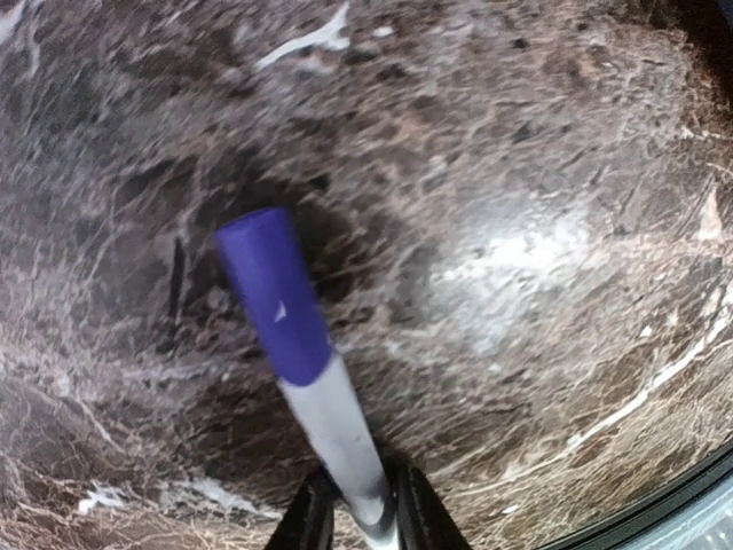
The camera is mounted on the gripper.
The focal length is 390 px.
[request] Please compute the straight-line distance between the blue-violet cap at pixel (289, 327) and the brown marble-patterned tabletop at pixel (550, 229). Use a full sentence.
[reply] The segment joining the blue-violet cap at pixel (289, 327) and the brown marble-patterned tabletop at pixel (550, 229) has a length of 5.4 cm.
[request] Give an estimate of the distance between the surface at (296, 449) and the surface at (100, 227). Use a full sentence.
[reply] The actual distance between the surface at (296, 449) and the surface at (100, 227) is close to 6.6 cm.
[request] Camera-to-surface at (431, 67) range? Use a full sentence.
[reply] The distance from the camera to the surface at (431, 67) is 6.1 cm.
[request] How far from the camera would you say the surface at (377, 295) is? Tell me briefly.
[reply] The surface at (377, 295) sits 7.5 cm from the camera.
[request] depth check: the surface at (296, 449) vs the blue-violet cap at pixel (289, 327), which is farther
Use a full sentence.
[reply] Of the two, the surface at (296, 449) and the blue-violet cap at pixel (289, 327), the farther is the surface at (296, 449).
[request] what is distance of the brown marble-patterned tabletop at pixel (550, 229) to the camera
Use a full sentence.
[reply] The distance from the camera to the brown marble-patterned tabletop at pixel (550, 229) is 7.3 cm.
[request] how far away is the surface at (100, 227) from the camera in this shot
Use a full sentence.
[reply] From the lens, the surface at (100, 227) is about 6.5 cm away.
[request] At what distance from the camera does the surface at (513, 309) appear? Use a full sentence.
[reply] The z-distance from the camera to the surface at (513, 309) is 7.9 cm.
